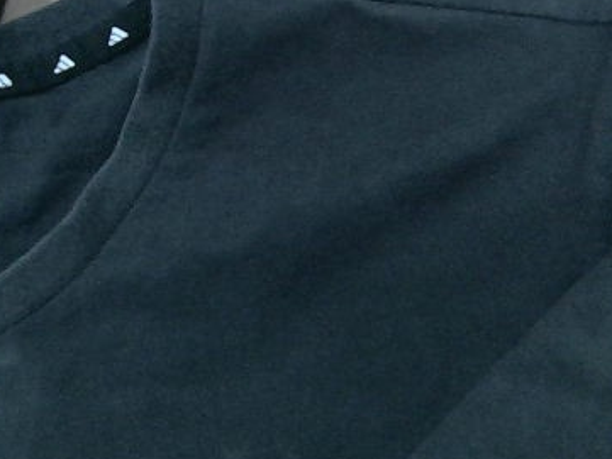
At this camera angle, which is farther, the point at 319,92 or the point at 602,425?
the point at 319,92

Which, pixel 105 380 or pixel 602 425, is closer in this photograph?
pixel 602 425

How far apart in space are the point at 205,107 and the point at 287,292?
60mm

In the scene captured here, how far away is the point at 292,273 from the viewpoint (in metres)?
0.227

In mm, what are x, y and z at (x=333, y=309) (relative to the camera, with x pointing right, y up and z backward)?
(8, -23, -226)

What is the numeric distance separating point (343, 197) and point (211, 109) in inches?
1.86

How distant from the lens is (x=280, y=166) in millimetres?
228

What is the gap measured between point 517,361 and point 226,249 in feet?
0.281

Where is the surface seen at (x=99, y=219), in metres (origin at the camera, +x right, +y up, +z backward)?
(-0.061, 0.003, -0.229)

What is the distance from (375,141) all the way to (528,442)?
90mm

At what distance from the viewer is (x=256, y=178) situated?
0.750ft

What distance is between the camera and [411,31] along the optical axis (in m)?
0.227

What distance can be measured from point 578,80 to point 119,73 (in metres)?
0.135

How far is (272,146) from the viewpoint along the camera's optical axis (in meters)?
0.229

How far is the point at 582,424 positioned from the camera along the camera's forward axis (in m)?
0.208

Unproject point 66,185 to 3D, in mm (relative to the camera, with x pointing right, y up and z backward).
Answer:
(-72, 13, -234)

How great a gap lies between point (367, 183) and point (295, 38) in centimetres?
4.8

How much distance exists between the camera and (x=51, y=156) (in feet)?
0.768

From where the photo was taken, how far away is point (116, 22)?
23.5 centimetres

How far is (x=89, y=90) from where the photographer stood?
0.773ft
